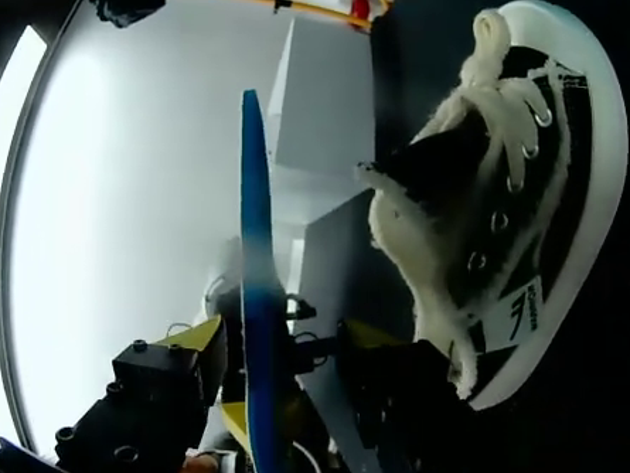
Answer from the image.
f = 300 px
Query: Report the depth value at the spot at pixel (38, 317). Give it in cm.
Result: 125.0 cm
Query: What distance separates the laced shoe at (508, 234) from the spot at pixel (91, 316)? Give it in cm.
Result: 191.1 cm
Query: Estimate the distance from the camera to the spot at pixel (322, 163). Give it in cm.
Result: 38.9 cm
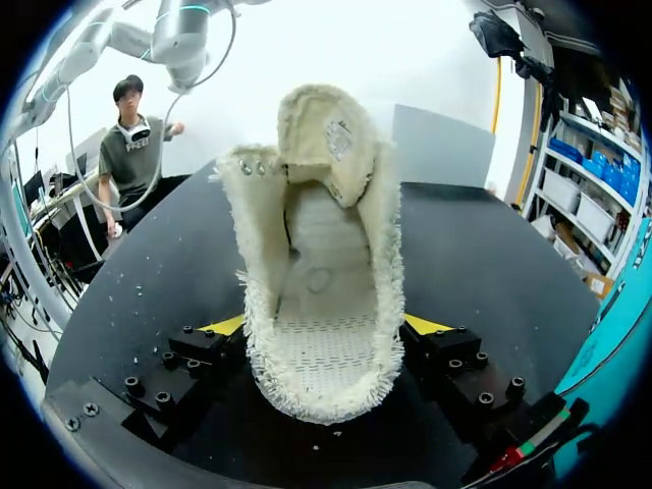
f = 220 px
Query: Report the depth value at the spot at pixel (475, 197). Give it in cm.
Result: 34.9 cm
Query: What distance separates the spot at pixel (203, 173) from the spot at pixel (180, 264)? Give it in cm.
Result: 31.9 cm
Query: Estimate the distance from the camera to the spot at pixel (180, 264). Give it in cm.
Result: 16.6 cm
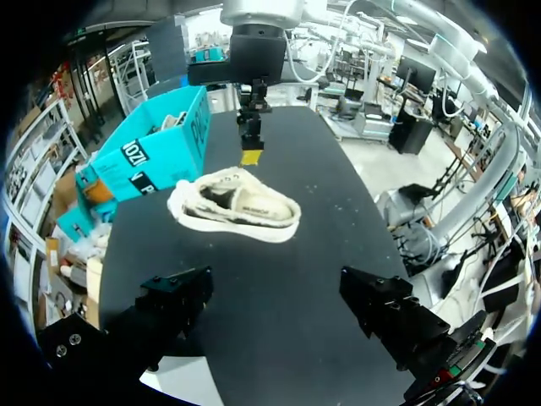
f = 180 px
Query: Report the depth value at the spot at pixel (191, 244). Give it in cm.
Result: 31.7 cm
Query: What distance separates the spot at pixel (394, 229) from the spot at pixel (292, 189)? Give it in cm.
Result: 88.5 cm
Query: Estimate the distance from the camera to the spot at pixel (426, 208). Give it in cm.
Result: 88.5 cm
